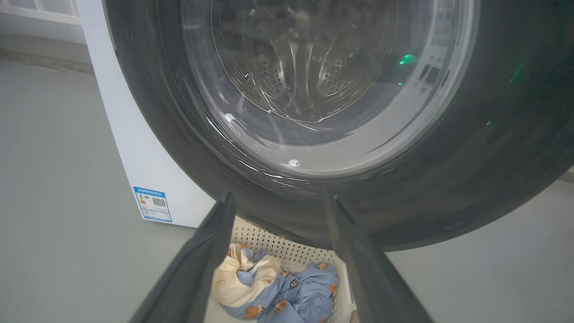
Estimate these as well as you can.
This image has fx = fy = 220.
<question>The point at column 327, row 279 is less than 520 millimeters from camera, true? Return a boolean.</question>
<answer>true</answer>
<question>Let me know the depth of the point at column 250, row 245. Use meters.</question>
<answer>0.506 meters</answer>
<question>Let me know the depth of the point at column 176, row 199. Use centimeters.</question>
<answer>47.2 centimeters</answer>
